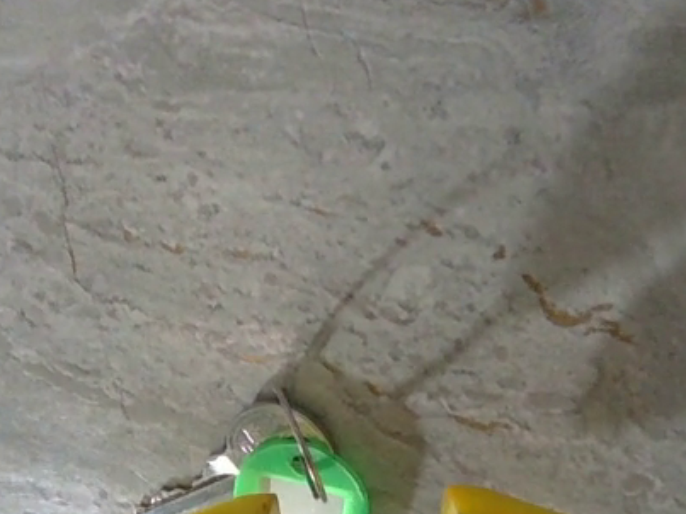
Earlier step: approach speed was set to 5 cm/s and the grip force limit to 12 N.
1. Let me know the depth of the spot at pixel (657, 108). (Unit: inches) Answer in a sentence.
The picture puts the spot at pixel (657, 108) at a depth of 3.1 inches.
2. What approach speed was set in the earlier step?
5 cm/s
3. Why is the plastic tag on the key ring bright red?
The tag on the key ring is actually green, not red.
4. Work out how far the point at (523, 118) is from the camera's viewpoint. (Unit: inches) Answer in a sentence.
The point at (523, 118) lies at roughly 3.3 inches from the camera.
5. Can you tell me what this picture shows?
It shows a key with a plastic tag on a metal ring, lying on a grey stone-look surface near the tips of the gripper.
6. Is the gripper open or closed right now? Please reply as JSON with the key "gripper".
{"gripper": "open"}
